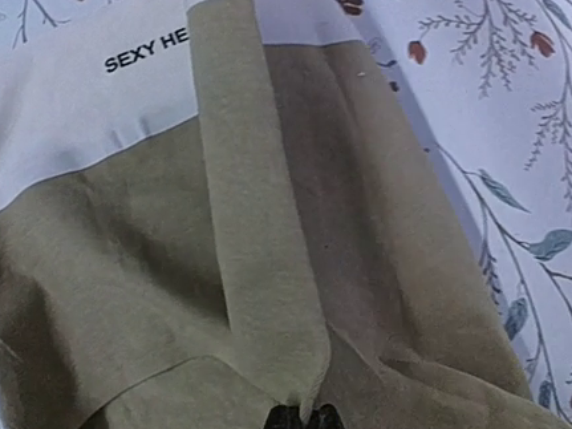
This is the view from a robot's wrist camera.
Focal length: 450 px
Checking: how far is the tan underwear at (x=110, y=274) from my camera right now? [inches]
The range from the camera to the tan underwear at (x=110, y=274) is 6.1 in.
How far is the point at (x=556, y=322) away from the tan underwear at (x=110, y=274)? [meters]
A straight line from the point at (x=556, y=322) to the tan underwear at (x=110, y=274) would be 0.183 m long.
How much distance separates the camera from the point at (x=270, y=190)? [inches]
The point at (x=270, y=190) sits 4.4 in from the camera.
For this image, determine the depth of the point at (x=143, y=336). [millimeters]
The point at (x=143, y=336) appears at a camera distance of 154 mm.
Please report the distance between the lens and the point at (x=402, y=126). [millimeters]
From the lens, the point at (x=402, y=126) is about 174 mm away.
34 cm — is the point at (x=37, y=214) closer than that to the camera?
Yes
